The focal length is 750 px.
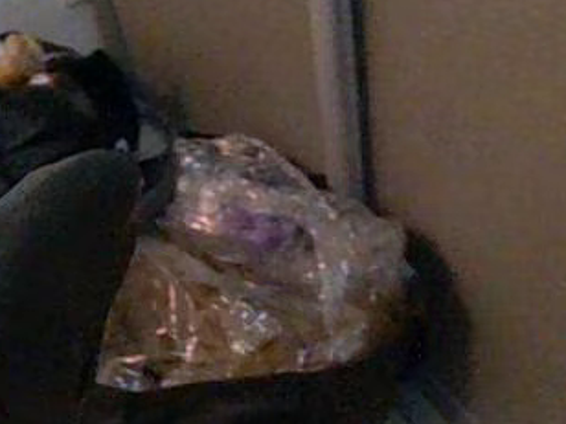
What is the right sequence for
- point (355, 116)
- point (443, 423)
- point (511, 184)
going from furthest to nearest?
point (443, 423), point (355, 116), point (511, 184)

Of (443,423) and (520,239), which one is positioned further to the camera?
(443,423)

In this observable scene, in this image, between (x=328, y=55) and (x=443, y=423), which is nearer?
(x=328, y=55)

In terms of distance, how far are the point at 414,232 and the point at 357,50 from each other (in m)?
0.196

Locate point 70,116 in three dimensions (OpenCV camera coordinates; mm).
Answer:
(-271, -123, 962)

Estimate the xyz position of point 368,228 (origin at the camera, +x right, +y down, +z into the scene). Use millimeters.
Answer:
(76, 14, 668)

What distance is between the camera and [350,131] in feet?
2.393

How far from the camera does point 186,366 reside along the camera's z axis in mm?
632

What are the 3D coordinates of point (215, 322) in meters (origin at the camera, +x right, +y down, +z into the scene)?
(-0.056, 0.091, 0.644)

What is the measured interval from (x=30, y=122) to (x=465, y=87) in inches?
23.01

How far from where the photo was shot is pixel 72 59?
1.051 m

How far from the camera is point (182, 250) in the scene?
71.0 centimetres

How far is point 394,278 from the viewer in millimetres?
675

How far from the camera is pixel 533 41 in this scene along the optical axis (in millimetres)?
483

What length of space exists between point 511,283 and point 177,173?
1.067 feet

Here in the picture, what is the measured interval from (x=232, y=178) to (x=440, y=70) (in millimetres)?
214

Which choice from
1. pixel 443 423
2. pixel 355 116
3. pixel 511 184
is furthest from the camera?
pixel 443 423

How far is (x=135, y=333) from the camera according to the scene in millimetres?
691

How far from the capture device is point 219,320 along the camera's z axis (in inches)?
25.35

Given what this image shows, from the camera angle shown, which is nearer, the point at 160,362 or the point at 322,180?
the point at 160,362

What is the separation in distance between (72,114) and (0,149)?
9.8 centimetres

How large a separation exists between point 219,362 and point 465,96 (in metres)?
0.291

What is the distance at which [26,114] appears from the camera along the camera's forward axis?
939mm
